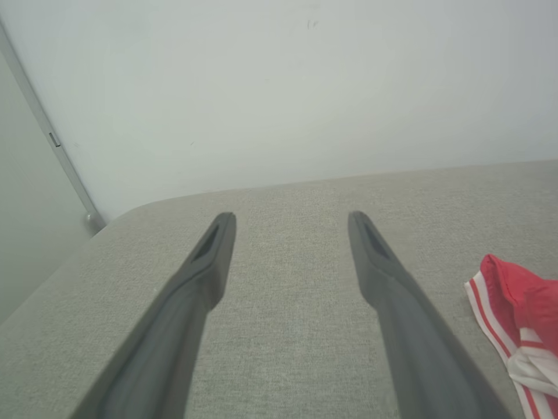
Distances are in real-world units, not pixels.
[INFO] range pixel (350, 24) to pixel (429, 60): 7.1 in
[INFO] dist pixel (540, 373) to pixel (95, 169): 37.7 in
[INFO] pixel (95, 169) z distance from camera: 31.9 in
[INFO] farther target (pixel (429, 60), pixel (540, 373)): pixel (429, 60)
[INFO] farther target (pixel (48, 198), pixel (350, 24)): pixel (48, 198)
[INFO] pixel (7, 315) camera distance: 24.3 in
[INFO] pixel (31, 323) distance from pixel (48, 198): 20.8 in
